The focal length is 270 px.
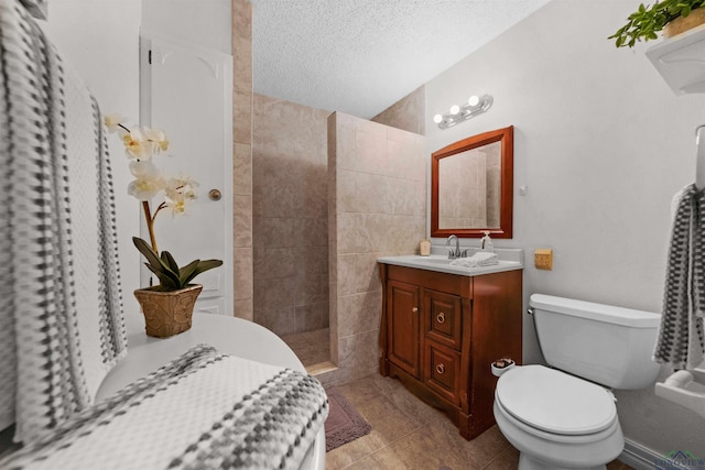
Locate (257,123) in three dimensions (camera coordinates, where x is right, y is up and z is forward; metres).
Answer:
(-0.88, 1.03, 2.48)

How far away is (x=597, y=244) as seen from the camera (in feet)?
4.33

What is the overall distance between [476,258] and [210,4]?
1909 mm

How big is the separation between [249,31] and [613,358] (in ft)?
7.53

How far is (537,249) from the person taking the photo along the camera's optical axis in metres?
1.55

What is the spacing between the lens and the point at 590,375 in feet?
3.91

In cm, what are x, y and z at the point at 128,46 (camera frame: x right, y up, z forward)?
(-78, 66, 94)

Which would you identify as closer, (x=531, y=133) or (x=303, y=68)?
(x=531, y=133)

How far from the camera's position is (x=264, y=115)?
251 centimetres

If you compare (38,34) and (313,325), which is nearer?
(38,34)

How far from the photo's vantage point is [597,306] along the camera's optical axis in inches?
48.7

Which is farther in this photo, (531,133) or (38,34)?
(531,133)

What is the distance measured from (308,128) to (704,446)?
3155 millimetres

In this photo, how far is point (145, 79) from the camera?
114cm

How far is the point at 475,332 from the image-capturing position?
4.50 ft

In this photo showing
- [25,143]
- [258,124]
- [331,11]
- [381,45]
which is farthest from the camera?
[258,124]

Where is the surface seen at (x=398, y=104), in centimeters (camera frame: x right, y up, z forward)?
(44, 126, 257)

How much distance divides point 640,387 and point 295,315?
2.40 m

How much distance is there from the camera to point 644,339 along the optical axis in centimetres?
106

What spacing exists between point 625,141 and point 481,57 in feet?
3.48

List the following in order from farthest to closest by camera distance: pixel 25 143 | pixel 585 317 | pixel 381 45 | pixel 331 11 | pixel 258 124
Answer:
pixel 258 124, pixel 381 45, pixel 331 11, pixel 585 317, pixel 25 143

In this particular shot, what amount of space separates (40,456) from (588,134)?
1963 mm

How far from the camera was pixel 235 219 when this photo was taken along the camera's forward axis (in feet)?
4.44
